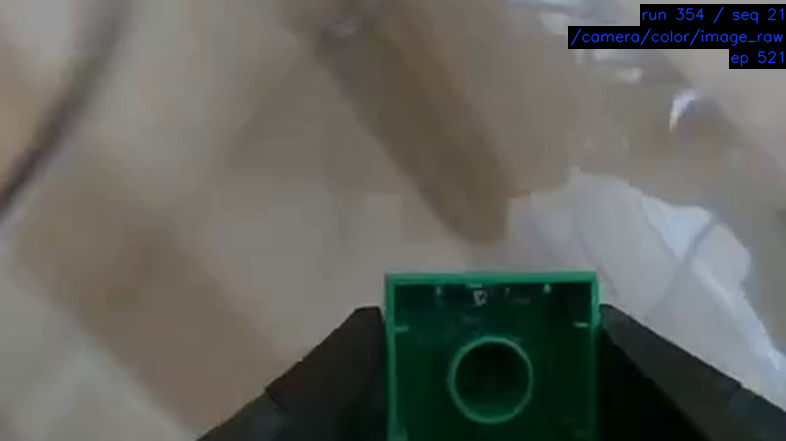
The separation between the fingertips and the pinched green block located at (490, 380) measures 0.019 m.
